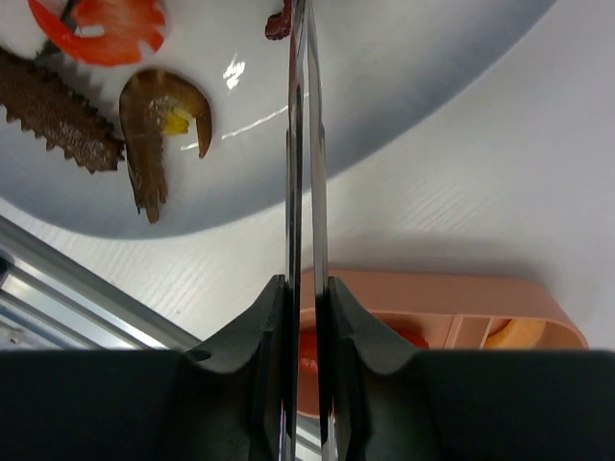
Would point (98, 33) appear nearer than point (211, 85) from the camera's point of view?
Yes

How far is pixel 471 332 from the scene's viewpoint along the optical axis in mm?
236

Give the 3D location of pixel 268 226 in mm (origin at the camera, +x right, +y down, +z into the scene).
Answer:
(-26, -5, 231)

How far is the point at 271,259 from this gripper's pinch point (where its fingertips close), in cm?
9.7

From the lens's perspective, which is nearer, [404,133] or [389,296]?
[404,133]

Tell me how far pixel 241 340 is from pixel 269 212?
14.7cm

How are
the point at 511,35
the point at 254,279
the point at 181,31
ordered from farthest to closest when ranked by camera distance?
the point at 254,279 > the point at 181,31 > the point at 511,35

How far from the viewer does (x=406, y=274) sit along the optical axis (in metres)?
0.236

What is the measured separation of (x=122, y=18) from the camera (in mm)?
155

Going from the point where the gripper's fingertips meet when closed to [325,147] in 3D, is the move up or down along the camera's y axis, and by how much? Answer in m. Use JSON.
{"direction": "up", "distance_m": 0.061}

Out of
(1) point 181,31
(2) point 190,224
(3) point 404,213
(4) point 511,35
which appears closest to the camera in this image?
(4) point 511,35

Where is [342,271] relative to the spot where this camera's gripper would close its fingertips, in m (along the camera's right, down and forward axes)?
(0.021, 0.004, 0.089)

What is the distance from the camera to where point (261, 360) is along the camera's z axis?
77mm

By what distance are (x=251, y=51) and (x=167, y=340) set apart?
0.735ft

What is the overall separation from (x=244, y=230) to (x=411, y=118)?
12.0 cm

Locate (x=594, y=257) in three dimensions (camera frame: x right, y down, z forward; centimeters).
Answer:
(17.3, 1.4, 22.8)

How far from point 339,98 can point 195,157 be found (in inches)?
3.15

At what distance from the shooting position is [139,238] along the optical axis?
20.0 cm

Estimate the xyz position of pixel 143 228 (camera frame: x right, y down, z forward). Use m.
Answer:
(-0.090, -0.003, 0.200)

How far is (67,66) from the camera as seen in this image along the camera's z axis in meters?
0.178

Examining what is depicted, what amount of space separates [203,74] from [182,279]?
13.7 cm

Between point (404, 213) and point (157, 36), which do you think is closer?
point (157, 36)

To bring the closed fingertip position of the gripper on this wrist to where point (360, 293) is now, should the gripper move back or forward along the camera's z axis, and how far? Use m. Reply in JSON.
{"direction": "forward", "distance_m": 0.069}

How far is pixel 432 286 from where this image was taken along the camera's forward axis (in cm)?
22.4

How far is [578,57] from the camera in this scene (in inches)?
6.79

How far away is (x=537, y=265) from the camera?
0.765ft

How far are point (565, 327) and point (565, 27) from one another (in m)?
0.158
